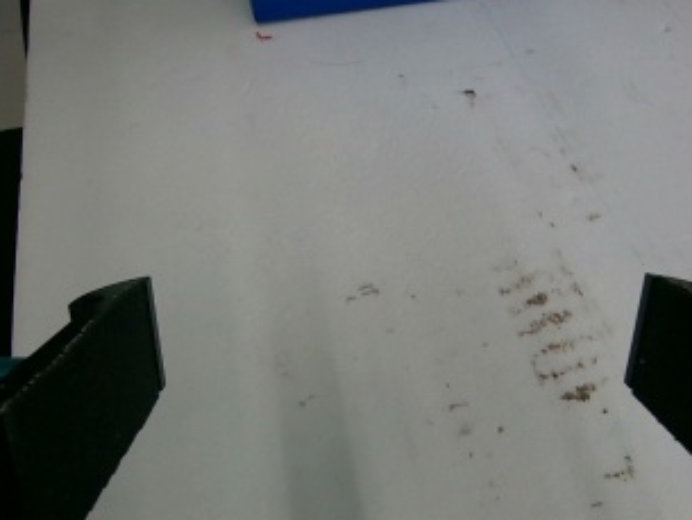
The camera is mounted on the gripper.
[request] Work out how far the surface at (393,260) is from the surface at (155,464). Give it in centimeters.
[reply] 13.9
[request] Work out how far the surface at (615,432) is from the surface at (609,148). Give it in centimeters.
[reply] 15.8
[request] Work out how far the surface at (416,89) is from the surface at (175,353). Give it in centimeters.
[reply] 20.2
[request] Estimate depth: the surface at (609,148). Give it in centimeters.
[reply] 28.1
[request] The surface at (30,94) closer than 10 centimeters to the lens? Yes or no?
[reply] no
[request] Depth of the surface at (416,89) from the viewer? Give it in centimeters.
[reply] 29.8
